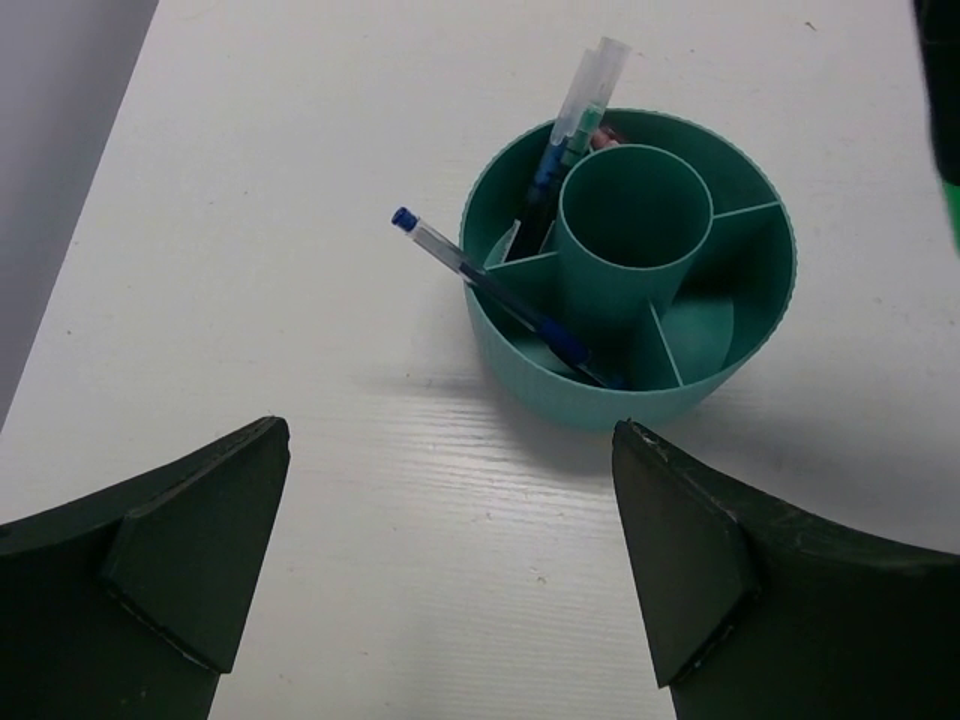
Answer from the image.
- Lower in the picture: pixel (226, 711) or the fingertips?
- pixel (226, 711)
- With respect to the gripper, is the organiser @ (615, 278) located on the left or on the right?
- right
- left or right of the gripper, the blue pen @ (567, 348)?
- right
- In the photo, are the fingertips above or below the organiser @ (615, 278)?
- below
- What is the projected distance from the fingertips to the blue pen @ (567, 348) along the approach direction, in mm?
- 99 mm
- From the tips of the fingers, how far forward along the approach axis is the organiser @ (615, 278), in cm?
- 9.6 cm
